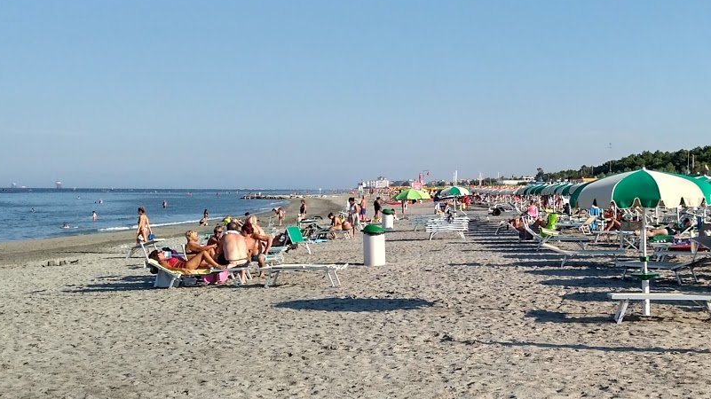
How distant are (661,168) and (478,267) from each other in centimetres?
5227

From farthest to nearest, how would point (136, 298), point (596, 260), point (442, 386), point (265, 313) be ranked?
point (596, 260)
point (136, 298)
point (265, 313)
point (442, 386)

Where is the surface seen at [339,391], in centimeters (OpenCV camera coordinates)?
(-11, 144, 620)

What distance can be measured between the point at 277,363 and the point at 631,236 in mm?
13195

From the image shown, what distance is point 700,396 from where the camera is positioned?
18.0ft

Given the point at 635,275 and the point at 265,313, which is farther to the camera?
the point at 265,313

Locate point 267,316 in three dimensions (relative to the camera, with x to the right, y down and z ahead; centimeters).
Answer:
(-102, 140, 998)

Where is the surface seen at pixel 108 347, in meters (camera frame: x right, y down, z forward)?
(-2.43, 1.47, 8.51)

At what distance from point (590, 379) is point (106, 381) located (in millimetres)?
3908

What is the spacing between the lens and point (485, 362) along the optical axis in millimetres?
6900

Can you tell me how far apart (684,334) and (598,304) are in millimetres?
2015

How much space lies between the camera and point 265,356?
763 cm

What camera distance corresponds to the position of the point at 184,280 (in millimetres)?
13465

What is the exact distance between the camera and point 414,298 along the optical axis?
10.9 m

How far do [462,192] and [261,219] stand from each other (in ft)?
64.3

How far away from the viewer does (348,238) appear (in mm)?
25600

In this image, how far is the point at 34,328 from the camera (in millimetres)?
9857

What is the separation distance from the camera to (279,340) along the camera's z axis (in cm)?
838

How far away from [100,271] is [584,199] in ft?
35.6

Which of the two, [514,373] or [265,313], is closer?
[514,373]

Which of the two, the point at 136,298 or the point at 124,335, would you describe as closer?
the point at 124,335

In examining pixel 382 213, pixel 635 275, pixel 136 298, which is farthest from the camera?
pixel 382 213

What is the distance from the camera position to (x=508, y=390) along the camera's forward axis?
19.5ft
